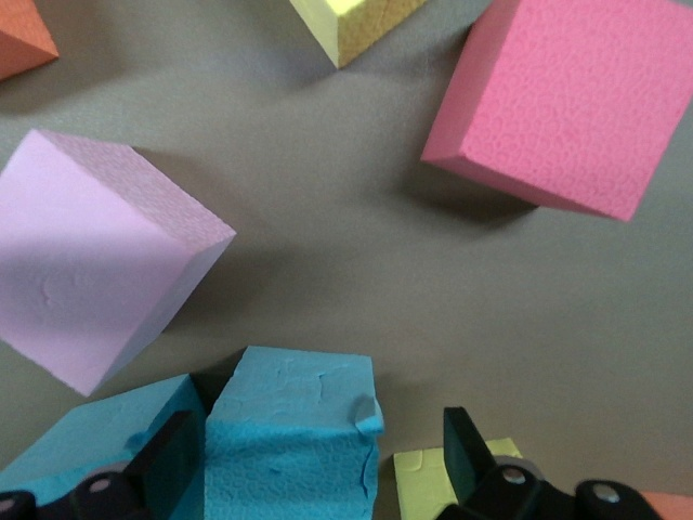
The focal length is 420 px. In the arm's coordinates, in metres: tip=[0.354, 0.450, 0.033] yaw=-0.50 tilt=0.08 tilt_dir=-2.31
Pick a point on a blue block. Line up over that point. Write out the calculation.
Blue block: pixel (293, 424)
Where the gripper would land: (321, 414)
Offset right in the picture ~ -0.008 m
Offset up in the picture ~ 0.010 m (as if seen from straight overhead; perspective puts the point's pixel below the landing spot)
Picture right, in the arm's axes = (cos(yaw), sin(yaw)) = (cos(-0.50), sin(-0.50)) = (0.878, -0.479)
Picture up, in the arm's axes = (-sin(yaw), cos(yaw)) = (0.479, 0.878)
Move = offset right * picture right + offset up * picture up = -0.008 * (0.878, -0.479) + 0.010 * (0.479, 0.878) = (-0.002, 0.013) m
Goal = tip + move = (0.354, 0.450) + (-0.002, 0.013) = (0.352, 0.463) m
Distance to move = sqrt((-0.002)**2 + 0.013**2) = 0.013 m
Already lined up (within 0.02 m)? 0.013 < 0.02, so yes
